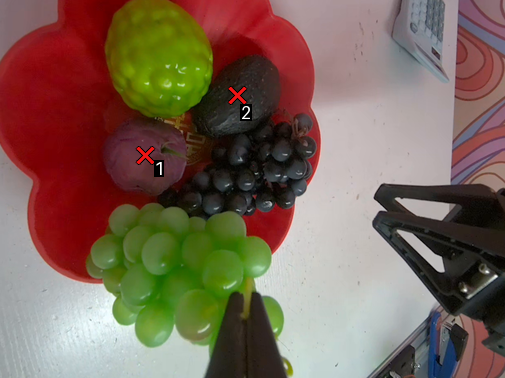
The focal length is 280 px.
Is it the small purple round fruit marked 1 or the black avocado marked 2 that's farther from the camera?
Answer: the black avocado
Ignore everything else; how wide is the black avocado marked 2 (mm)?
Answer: 53 mm
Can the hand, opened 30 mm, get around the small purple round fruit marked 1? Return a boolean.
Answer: false
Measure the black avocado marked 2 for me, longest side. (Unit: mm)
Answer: 86 mm
